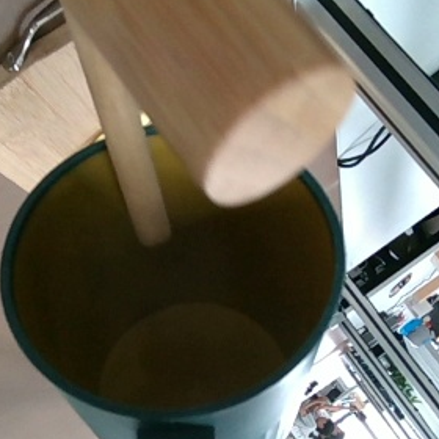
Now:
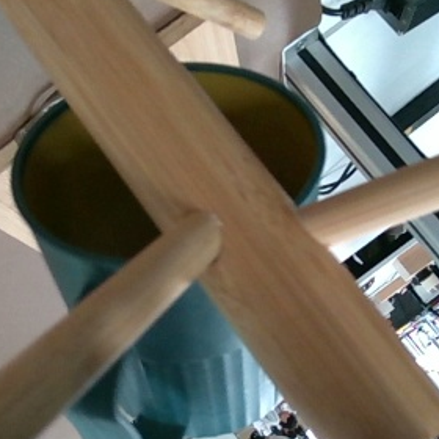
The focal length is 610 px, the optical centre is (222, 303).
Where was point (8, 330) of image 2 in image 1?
hidden
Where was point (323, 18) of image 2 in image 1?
out of view
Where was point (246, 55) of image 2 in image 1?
out of view
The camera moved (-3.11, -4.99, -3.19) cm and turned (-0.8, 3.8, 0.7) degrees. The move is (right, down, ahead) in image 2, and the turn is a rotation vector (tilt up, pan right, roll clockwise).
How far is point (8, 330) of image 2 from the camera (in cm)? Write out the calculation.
In image 1: hidden, so can't triangulate
Depth by eye ≈ 70.5 cm
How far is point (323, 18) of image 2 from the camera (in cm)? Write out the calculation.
In image 1: out of view, so can't triangulate
Depth by eye ≈ 56.0 cm
